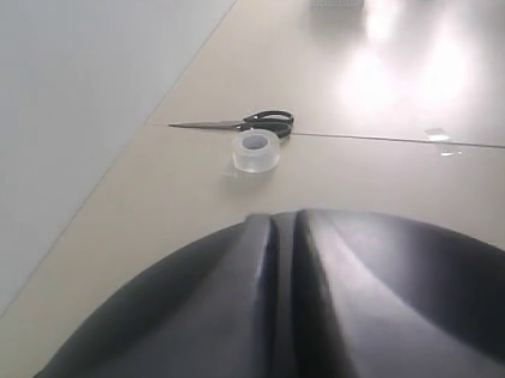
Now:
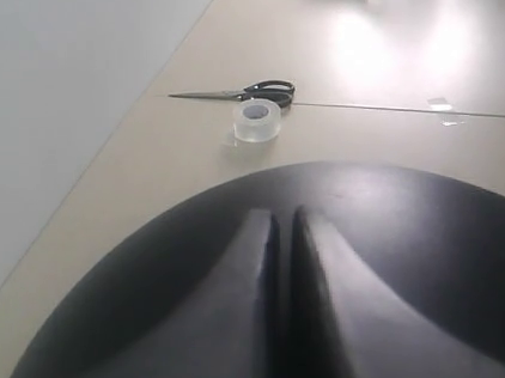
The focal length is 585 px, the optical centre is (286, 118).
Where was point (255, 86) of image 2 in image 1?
[254, 116]
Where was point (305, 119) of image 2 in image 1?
[304, 149]
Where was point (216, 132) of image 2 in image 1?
[215, 162]
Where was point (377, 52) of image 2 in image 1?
[375, 82]
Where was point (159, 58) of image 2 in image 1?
[160, 88]
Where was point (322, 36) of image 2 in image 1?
[321, 66]
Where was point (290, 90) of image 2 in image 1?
[289, 120]
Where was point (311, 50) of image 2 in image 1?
[310, 81]
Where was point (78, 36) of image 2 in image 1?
[80, 69]
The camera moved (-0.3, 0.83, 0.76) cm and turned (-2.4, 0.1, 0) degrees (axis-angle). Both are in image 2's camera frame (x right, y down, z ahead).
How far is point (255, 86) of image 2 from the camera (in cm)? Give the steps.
Match in image 1: (254, 116)
Lens distortion: small
Corrected for the turn = (254, 116) rotated by (2.4, -0.1, 0) degrees = (253, 91)
Disparity in y = 91 - 86 = 5 px, too small to triangulate
Depth by eye ~ 94.1 cm
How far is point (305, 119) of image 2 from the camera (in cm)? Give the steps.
Match in image 1: (304, 149)
Lens distortion: small
Corrected for the turn = (304, 149) rotated by (2.4, -0.1, 0) degrees = (303, 124)
Disparity in y = 124 - 119 = 5 px, too small to triangulate
Depth by eye ~ 87.8 cm
